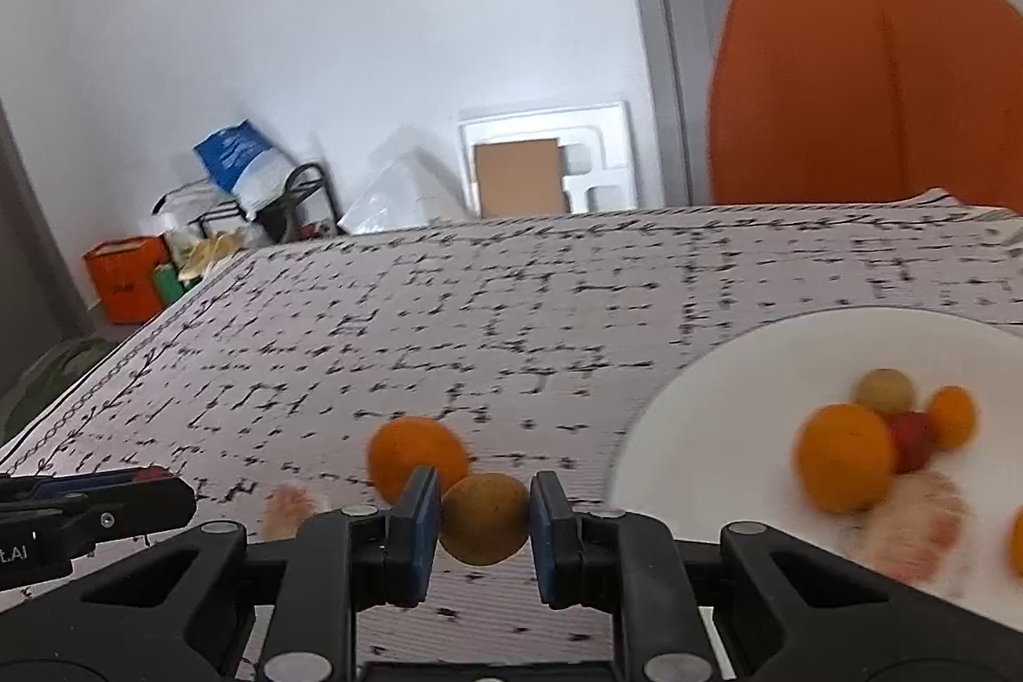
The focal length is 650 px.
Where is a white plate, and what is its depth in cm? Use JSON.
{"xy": [714, 414], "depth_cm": 23.9}
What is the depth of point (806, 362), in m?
0.247
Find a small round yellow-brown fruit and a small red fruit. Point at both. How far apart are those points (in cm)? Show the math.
Small round yellow-brown fruit: at (485, 519), depth ≈ 12.5 cm
Small red fruit: at (913, 441), depth ≈ 19.9 cm
Difference across the image ≈ 15.6 cm
Depth difference = 19.9 - 12.5 = 7.4 cm
Straight-line distance = sqrt(difference across the image^2 + depth difference^2) = sqrt(15.6^2 + 7.4^2) = 17.3 cm
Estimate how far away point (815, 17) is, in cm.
57.8
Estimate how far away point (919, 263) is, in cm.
32.3
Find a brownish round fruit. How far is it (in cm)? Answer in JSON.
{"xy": [884, 391], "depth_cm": 22.1}
